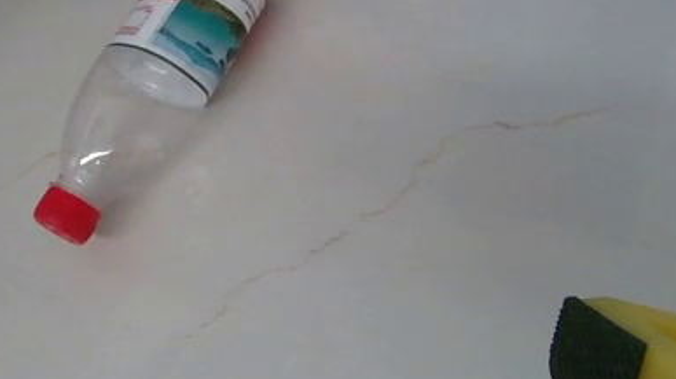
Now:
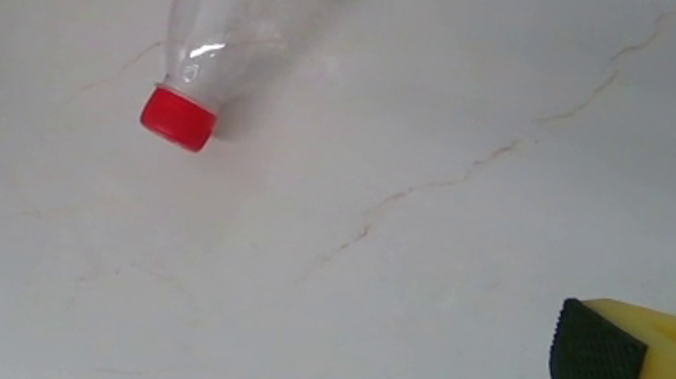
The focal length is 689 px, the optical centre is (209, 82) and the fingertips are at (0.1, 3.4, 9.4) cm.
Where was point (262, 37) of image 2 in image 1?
[143, 148]
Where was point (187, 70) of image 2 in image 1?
[78, 173]
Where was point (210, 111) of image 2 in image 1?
[96, 209]
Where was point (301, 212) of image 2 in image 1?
[169, 297]
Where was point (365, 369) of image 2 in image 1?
out of view
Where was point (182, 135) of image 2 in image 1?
[71, 228]
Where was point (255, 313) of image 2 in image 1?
out of view
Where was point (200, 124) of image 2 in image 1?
[86, 220]
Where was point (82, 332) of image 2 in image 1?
out of view
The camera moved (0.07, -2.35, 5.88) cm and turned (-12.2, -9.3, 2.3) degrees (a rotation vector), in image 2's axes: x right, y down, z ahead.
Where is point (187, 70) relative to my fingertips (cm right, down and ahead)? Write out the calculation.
Match in image 1: (78, 173)
Lens distortion: small
Corrected for the turn = (78, 173) rotated by (12.2, 9.3, -2.3) degrees = (193, 28)
Parallax in y = 28 − 70 = -42 px
Pixels from centre = 28 − 82 = -54 px
Depth = (focal length × move down − pixels from centre × move ahead) / parallax = (689 × (-2.35) − (-54) × 5.88) / (-42) = (-1619.15 − (-317.52)) / (-42) = -1301.63 / (-42) = 31.0 cm
Right of the camera = (x − centre x) × depth / focal length = (187 − 209) × 31.0 / 689 = -1.0 cm
Down from the camera = (y − centre y) × depth / focal length = (70 − 82) × 31.0 / 689 = -0.5 cm
Offset = (right, down, depth) − fingertips = (-1.0, -0.5, 31.0) − (0.1, 3.4, 9.4) = (-1.1, -3.9, 21.6) cm
Would closing now pinch that exact spot? no
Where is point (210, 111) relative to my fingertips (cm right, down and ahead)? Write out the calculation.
Match in image 1: (96, 209)
Lens distortion: small
Corrected for the turn = (96, 209) rotated by (12.2, 9.3, -2.3) degrees = (212, 62)
Parallax in y = 62 − 111 = -49 px
Pixels from centre = 62 − 82 = -20 px
Depth = (focal length × move down − pixels from centre × move ahead) / parallax = (689 × (-2.35) − (-20) × 5.88) / (-49) = (-1619.15 − (-117.6)) / (-49) = -1501.55 / (-49) = 30.6 cm
Right of the camera = (x − centre x) × depth / focal length = (210 − 209) × 30.6 / 689 = 0.0 cm
Down from the camera = (y − centre y) × depth / focal length = (111 − 82) × 30.6 / 689 = 1.3 cm
Offset = (right, down, depth) − fingertips = (0.0, 1.3, 30.6) − (0.1, 3.4, 9.4) = (-0.1, -2.1, 21.2) cm
Would closing now pinch that exact spot? no
